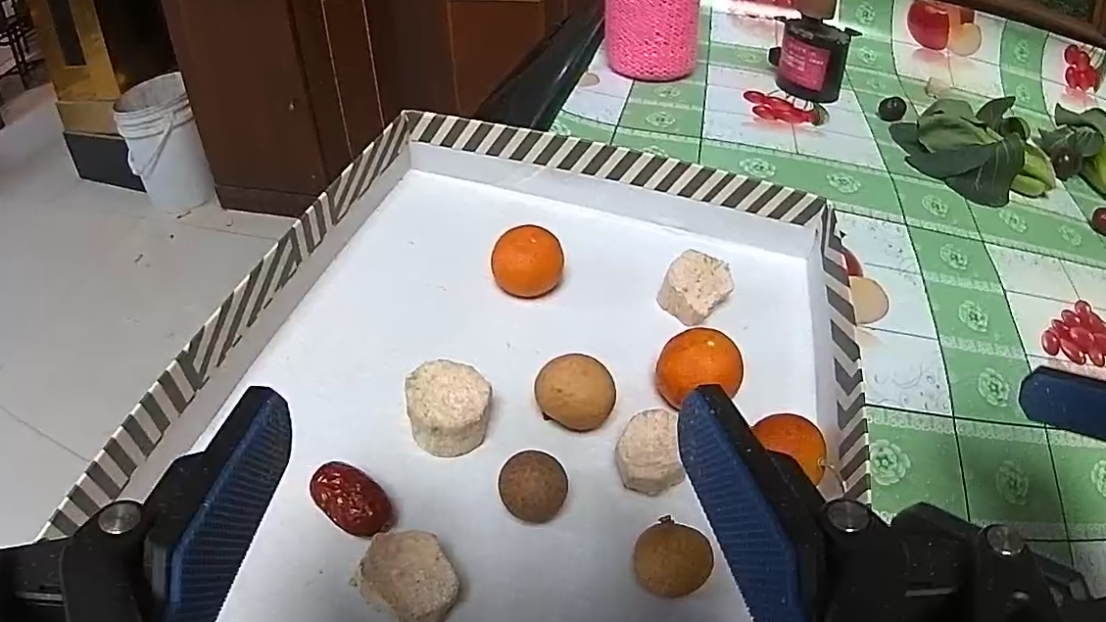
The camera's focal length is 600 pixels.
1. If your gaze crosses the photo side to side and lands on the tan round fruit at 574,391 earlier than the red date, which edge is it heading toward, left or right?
Left.
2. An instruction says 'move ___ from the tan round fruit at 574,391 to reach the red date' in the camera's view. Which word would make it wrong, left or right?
Right.
